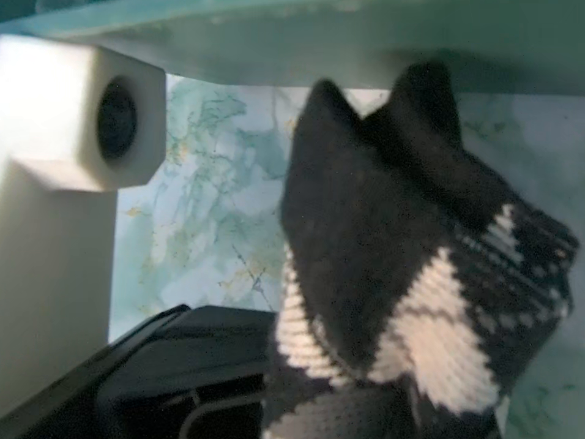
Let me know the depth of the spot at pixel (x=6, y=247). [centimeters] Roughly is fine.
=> about 11 centimeters
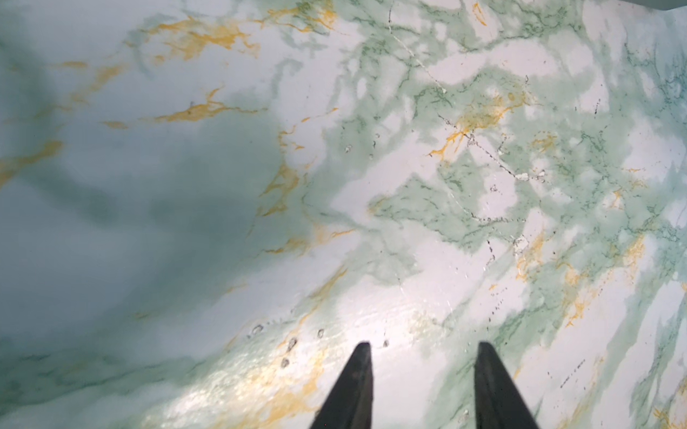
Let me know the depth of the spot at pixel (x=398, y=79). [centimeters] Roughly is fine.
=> about 15 centimeters
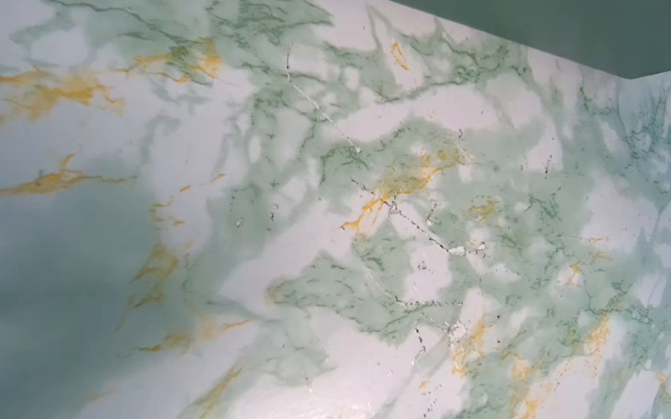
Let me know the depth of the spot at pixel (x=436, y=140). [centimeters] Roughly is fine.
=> about 20 centimeters
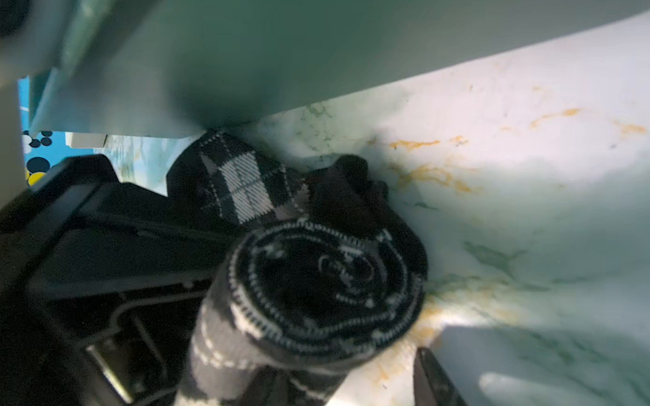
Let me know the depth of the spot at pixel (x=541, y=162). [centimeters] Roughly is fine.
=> about 7 centimeters
